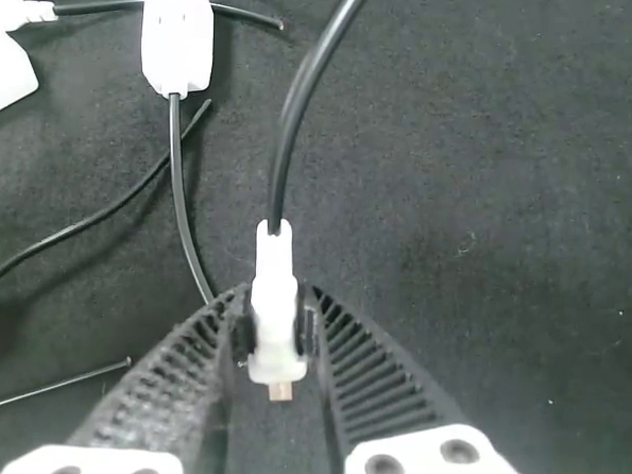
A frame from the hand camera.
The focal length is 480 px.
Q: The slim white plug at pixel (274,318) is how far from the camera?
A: approx. 123 millimeters
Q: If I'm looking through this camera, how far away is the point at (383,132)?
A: approx. 212 millimeters
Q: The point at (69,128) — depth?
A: approx. 237 millimeters
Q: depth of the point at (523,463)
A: approx. 170 millimeters
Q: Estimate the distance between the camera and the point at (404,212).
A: approx. 201 millimeters
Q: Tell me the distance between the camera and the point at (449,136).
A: approx. 207 millimeters
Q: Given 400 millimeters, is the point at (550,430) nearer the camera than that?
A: yes
